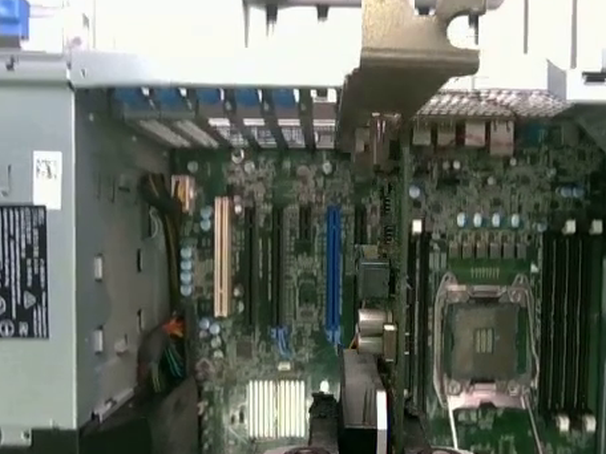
Give me the difference in range between the surface at (455, 275) and the surface at (510, 94), the first being farther. The surface at (455, 275) sits 11.4 cm further back.
Give me the difference in range between the CPU socket seen at (483, 341) and the surface at (55, 153), the first being farther. The CPU socket seen at (483, 341) sits 12.9 cm further back.
What's the spatial distance between the CPU socket seen at (483, 341) and the surface at (510, 94)? Looks like 19.4 cm.
